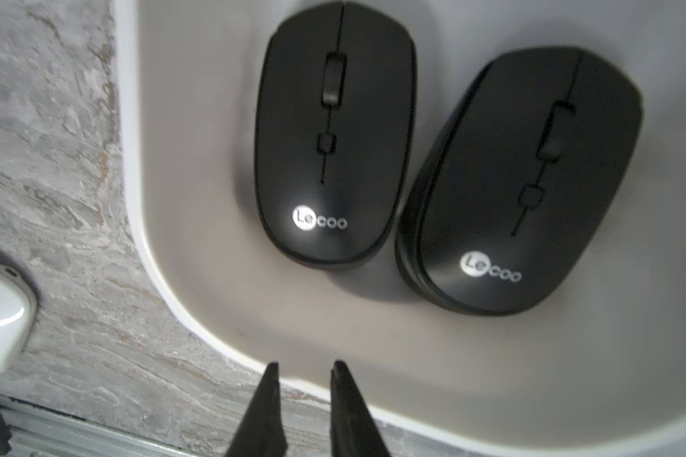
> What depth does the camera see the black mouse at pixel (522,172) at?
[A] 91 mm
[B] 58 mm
[A] 91 mm
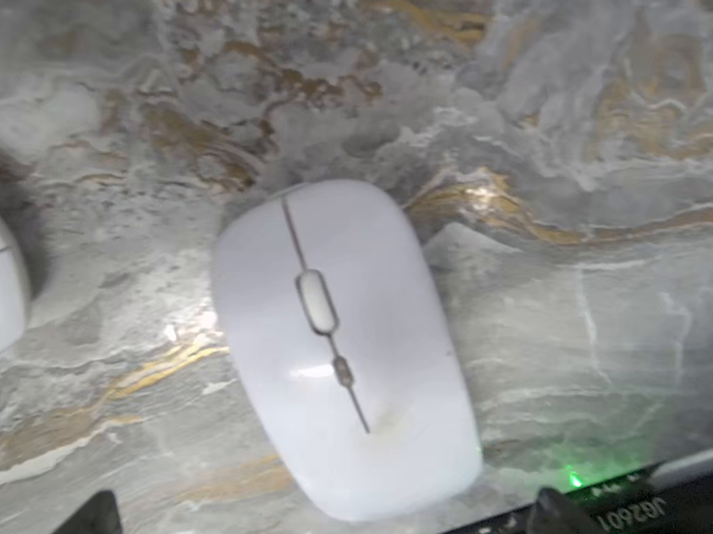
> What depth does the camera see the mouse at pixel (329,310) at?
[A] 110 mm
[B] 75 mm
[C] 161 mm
[A] 110 mm
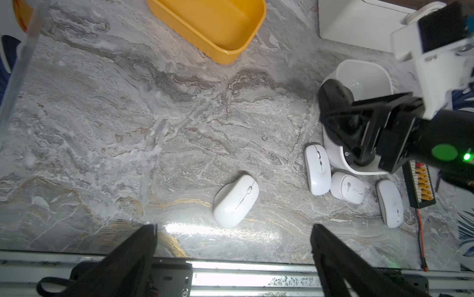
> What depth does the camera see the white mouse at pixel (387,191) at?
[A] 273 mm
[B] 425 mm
[B] 425 mm
